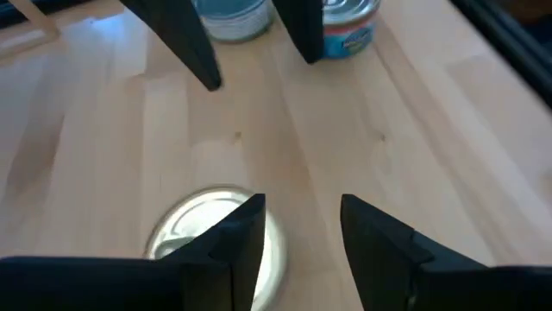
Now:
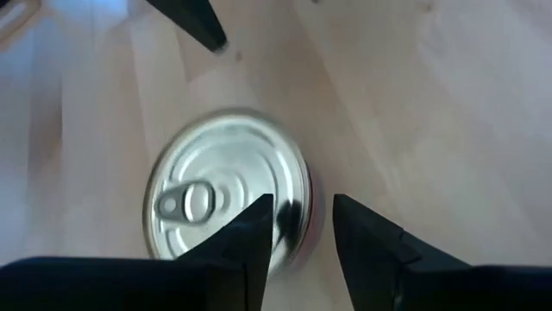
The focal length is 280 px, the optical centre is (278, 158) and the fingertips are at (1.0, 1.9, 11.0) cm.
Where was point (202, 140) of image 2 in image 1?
[202, 205]
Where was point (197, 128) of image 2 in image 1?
[197, 196]
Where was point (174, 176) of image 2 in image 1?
[175, 231]
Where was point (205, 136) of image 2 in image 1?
[205, 203]
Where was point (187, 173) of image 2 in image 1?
[188, 229]
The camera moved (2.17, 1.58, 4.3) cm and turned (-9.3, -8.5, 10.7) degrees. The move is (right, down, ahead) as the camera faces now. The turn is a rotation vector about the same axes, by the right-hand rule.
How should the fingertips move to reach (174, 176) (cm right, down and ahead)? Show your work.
Match in image 1: (175, 231)
Lens distortion: small
Corrected for the turn = (175, 231) rotated by (9.3, 8.5, -10.7) degrees = (232, 195)
Parallax in x = 232 - 174 = 58 px
Pixels from centre = 232 - 278 = -46 px
Depth = (focal length * move right - pixels from centre * move ahead) / parallax = (280 * 2.17 - (-46) * 4.3) / 58 = (607.6 - (-197.8)) / 58 = 805.4 / 58 = 13.9 cm
Right of the camera = (x - centre x) * depth / focal length = (174 - 278) * 13.9 / 280 = -5.2 cm
Down from the camera = (y - centre y) * depth / focal length = (176 - 158) * 13.9 / 280 = 0.9 cm
Offset = (right, down, depth) - fingertips = (-5.2, 0.9, 13.9) - (1.0, 1.9, 11.0) = (-6.2, -1.0, 2.9) cm
Between the fingers? no
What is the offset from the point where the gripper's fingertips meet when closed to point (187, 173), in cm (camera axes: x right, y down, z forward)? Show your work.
Match in image 1: (188, 229)
Lens distortion: small
Corrected for the turn = (188, 229) rotated by (9.3, 8.5, -10.7) degrees = (243, 191)
Parallax in x = 243 - 187 = 56 px
Pixels from centre = 243 - 278 = -35 px
Depth = (focal length * move right - pixels from centre * move ahead) / parallax = (280 * 2.17 - (-35) * 4.3) / 56 = (607.6 - (-150.5)) / 56 = 758.1 / 56 = 13.5 cm
Right of the camera = (x - centre x) * depth / focal length = (187 - 278) * 13.5 / 280 = -4.4 cm
Down from the camera = (y - centre y) * depth / focal length = (173 - 158) * 13.5 / 280 = 0.7 cm
Offset = (right, down, depth) - fingertips = (-4.4, 0.7, 13.5) - (1.0, 1.9, 11.0) = (-5.4, -1.2, 2.5) cm
Between the fingers? no
